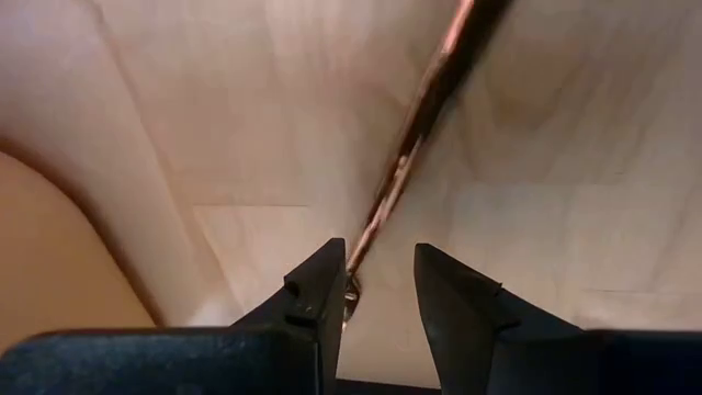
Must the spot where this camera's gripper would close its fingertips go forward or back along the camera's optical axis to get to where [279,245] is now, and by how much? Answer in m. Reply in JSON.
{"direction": "forward", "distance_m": 0.036}

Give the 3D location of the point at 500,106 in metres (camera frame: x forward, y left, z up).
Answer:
(0.100, -0.042, 0.027)

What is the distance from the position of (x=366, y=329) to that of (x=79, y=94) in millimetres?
148

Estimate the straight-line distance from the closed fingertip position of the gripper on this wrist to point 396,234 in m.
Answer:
0.03

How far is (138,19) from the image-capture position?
0.10 metres

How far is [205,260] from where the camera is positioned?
159mm

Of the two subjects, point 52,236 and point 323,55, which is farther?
point 52,236

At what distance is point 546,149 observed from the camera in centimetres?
10.6

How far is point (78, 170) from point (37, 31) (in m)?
0.05

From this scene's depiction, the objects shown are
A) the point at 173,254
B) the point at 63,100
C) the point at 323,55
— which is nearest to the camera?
the point at 323,55

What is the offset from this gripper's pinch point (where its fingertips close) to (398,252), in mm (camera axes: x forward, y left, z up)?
(29, -7, -1)

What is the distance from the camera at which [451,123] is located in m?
0.10

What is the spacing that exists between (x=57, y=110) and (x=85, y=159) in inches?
0.78

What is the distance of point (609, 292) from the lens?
134 millimetres

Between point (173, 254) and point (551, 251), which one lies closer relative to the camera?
point (551, 251)

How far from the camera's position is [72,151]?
0.438 ft

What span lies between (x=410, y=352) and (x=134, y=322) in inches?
5.20

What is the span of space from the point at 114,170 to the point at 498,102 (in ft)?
0.46

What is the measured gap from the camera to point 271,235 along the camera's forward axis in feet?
0.47

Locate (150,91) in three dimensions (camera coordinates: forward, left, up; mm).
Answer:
(114, 66, 35)

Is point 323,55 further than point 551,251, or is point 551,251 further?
point 551,251

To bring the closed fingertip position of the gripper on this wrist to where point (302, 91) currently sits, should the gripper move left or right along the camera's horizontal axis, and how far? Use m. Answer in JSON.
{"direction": "left", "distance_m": 0.026}

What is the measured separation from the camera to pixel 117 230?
0.15 m

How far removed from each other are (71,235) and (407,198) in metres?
0.13

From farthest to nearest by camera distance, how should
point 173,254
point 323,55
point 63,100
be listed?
point 173,254 > point 63,100 > point 323,55

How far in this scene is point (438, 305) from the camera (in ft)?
0.28

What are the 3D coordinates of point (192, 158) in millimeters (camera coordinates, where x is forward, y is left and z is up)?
(127, 58, 15)
